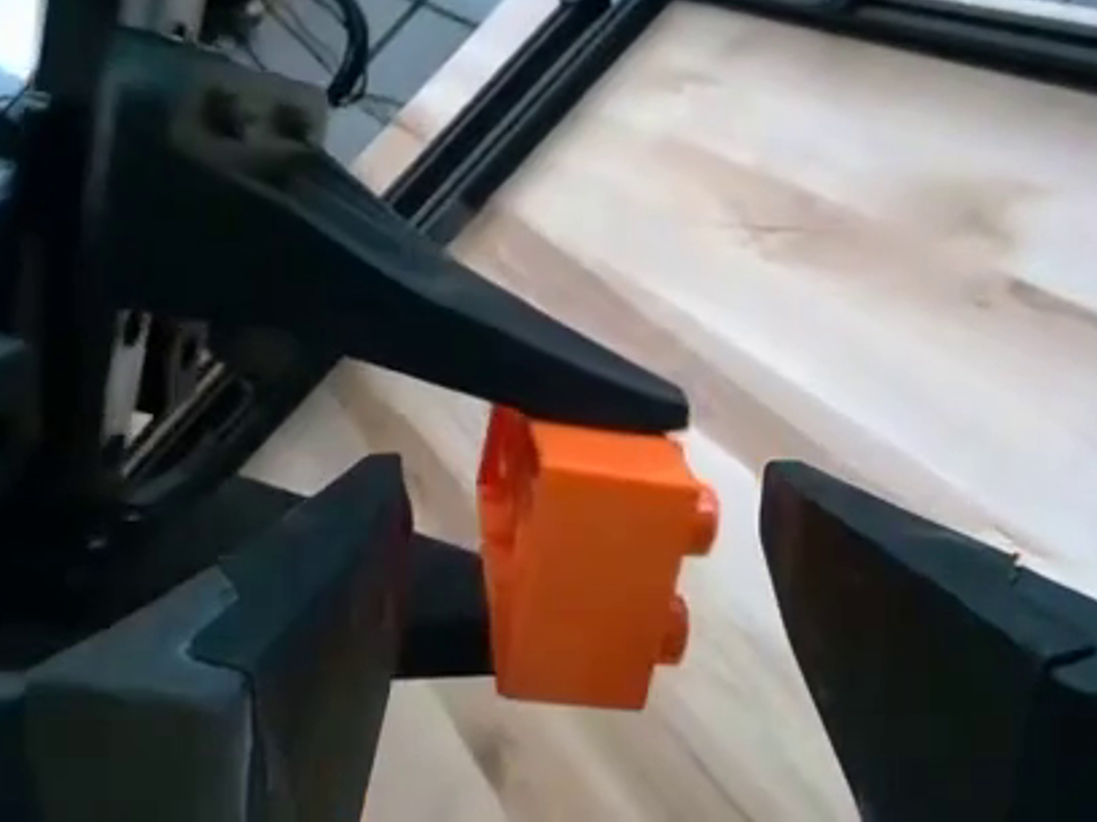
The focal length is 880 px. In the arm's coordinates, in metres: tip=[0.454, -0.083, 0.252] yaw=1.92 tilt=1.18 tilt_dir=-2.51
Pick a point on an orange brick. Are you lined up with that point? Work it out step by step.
Orange brick: at (595, 557)
Spot straight below the gripper: (591, 491)
Error right in the image ≈ -0.003 m
Error up in the image ≈ -0.005 m
Image right, in the arm's axes = (cos(yaw), sin(yaw)) = (cos(1.92), sin(1.92)) = (-0.342, 0.940)
Image up, in the arm's axes = (-sin(yaw), cos(yaw)) = (-0.940, -0.342)
Move = error right * image right + error up * image up = -0.003 * (-0.342, 0.940) + (-0.005) * (-0.940, -0.342) = (0.006, -0.001) m
New position = tip + move = (0.454, -0.083) + (0.006, -0.001) = (0.460, -0.084) m
Distance to move = sqrt(0.006^2 + (-0.001)^2) = 0.006 m
Lined up (within 0.02 m)? 0.006 < 0.02, so yes
